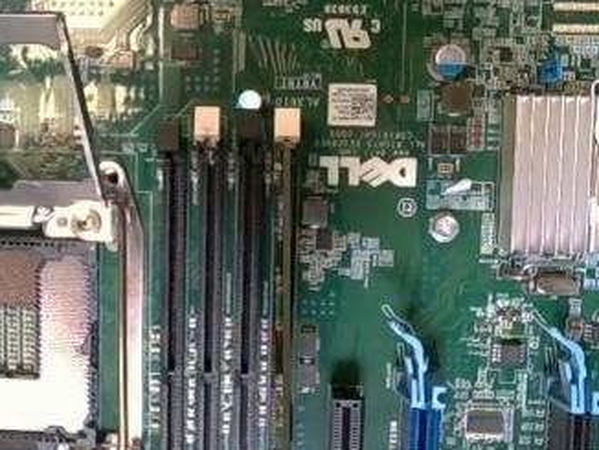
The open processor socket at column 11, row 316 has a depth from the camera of 20.1 cm.
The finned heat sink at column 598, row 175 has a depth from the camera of 19.4 cm.
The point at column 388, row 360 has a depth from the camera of 20.8 cm.
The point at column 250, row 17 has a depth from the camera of 19.7 cm.
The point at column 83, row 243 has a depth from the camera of 19.9 cm.
